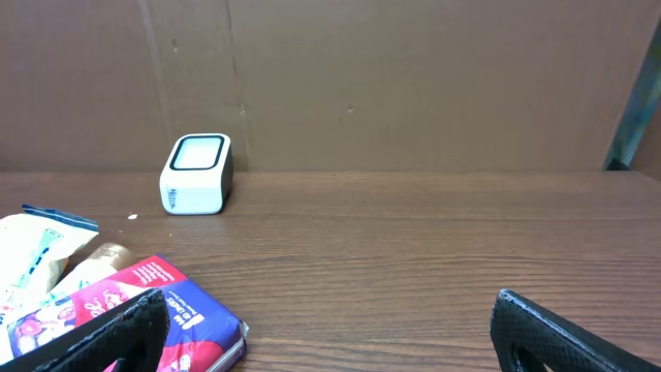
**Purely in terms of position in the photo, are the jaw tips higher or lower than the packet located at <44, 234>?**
lower

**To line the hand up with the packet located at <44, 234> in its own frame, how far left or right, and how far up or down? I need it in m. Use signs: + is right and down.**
[-0.30, 0.12]

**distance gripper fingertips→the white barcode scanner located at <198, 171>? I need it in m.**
0.45

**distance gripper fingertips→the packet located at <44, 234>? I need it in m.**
0.40

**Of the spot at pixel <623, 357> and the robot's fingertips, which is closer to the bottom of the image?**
the spot at pixel <623, 357>

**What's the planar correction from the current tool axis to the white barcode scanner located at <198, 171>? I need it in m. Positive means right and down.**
[-0.19, 0.12]

